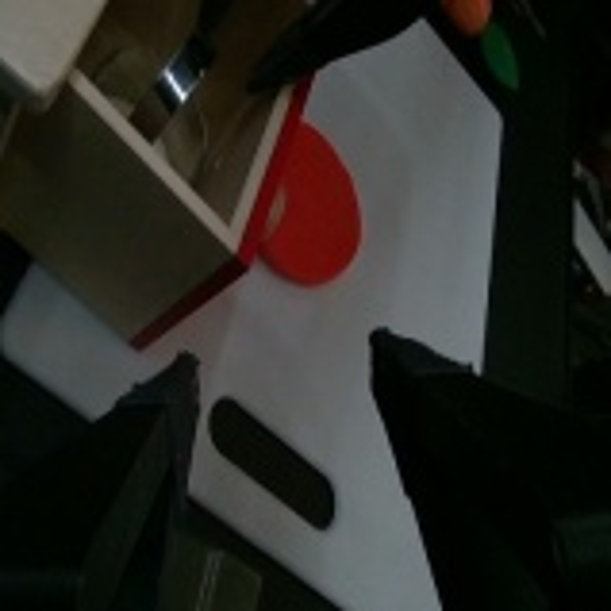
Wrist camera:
Operator: distance from camera to point (513, 301), in cm? Digits only.
Robot: 46.2
Operator: Tell me: point (551, 82) or point (63, 459), which is nearer the camera?
Robot: point (63, 459)
Operator: What depth does the camera see point (601, 586) at, in cm? Digits only.
Robot: 7.4
Operator: Tell me the distance between the camera and point (589, 340). Answer in cm. Digits only.
Robot: 99.6
Operator: Straight-line distance, point (63, 459) to point (551, 82), in cm? Digits only.
Robot: 60.7
Operator: distance from point (286, 428) to point (601, 586), in cm? Digits only.
Robot: 23.9
Operator: I want to know how far point (286, 428) is from the camera. Answer in cm. Digits only.
Robot: 30.8
Operator: Along the viewing direction, how far away is point (236, 55), in cm? Digits only.
Robot: 27.3
